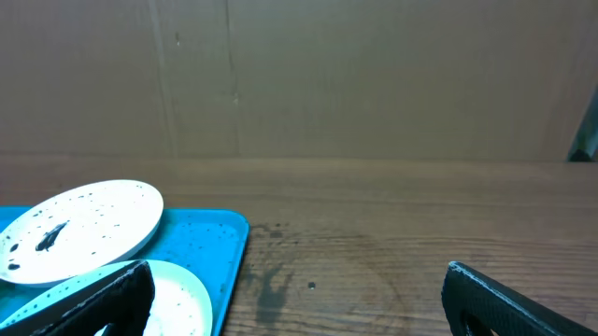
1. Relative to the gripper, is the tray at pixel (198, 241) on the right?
No
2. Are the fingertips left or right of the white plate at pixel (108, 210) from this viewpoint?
right
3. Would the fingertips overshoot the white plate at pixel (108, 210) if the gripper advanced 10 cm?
No
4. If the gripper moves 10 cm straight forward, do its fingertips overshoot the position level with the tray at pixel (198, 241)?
No
